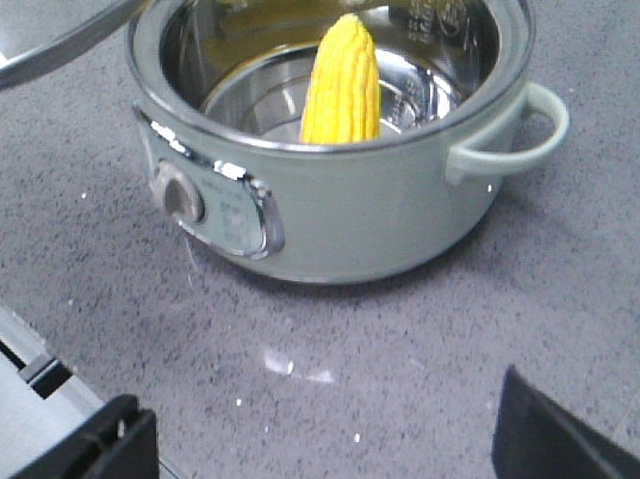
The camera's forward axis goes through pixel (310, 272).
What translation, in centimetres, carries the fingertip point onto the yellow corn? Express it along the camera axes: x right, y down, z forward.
(1.7, -13.1, 24.3)

